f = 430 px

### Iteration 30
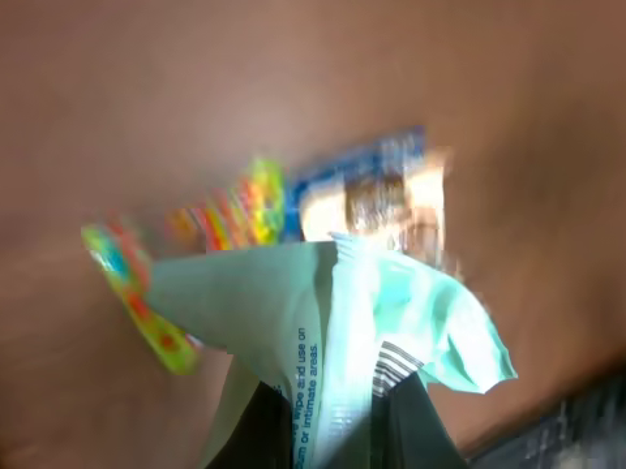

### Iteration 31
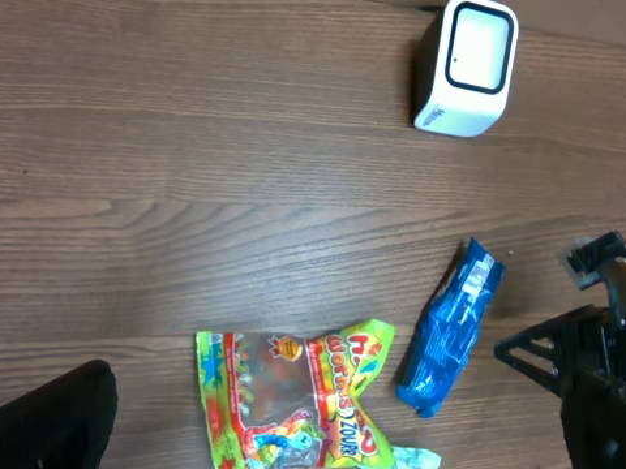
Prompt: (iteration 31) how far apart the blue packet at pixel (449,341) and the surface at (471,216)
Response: ~15.4 cm.

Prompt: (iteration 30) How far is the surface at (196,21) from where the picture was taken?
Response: ~37.1 cm.

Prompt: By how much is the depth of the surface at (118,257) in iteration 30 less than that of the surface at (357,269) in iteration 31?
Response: 6.1 cm.

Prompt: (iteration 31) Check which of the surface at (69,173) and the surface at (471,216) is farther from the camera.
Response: The surface at (471,216).

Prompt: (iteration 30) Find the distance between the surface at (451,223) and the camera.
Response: ~44.1 cm.

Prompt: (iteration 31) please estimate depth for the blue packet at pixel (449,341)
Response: ~40.7 cm.

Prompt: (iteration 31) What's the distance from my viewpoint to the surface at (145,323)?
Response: ~38.1 cm.

